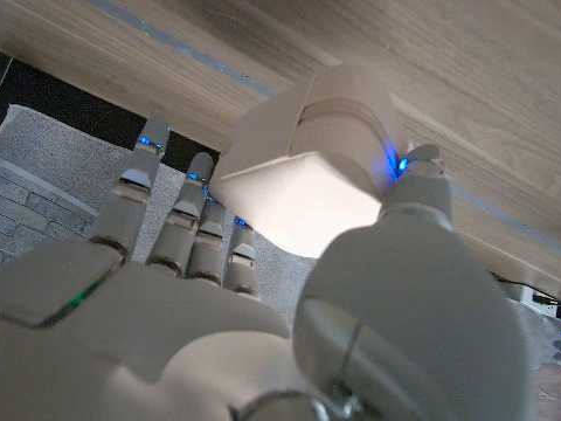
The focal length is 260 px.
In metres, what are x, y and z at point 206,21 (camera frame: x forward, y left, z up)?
(0.236, 0.069, 0.161)

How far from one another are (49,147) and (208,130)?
25.7 centimetres

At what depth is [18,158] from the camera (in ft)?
1.151

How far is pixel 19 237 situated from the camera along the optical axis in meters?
0.367

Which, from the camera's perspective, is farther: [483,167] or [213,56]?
[483,167]

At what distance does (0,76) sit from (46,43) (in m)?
0.161

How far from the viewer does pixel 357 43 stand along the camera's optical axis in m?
0.220

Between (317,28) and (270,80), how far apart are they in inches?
3.21

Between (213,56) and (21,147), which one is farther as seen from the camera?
(21,147)

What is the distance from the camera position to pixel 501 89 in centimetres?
22.5

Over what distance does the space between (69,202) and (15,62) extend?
0.255 m

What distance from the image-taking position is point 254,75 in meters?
0.286

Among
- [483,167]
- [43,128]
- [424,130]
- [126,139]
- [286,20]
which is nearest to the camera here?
[286,20]

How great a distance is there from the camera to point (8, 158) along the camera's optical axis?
339 millimetres

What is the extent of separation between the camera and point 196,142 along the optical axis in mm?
509

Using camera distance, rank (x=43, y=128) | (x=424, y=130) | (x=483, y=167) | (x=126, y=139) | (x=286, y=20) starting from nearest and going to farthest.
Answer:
1. (x=286, y=20)
2. (x=424, y=130)
3. (x=483, y=167)
4. (x=43, y=128)
5. (x=126, y=139)

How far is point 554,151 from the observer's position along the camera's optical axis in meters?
0.272

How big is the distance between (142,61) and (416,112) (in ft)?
1.064

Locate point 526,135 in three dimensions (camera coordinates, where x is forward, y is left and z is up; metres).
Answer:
(0.262, -0.220, 0.063)

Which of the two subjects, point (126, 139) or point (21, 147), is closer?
point (21, 147)

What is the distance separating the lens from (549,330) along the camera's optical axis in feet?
2.574

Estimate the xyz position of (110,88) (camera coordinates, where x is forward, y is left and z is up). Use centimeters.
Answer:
(41.1, 28.7, 19.0)

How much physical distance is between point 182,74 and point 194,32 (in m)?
0.077
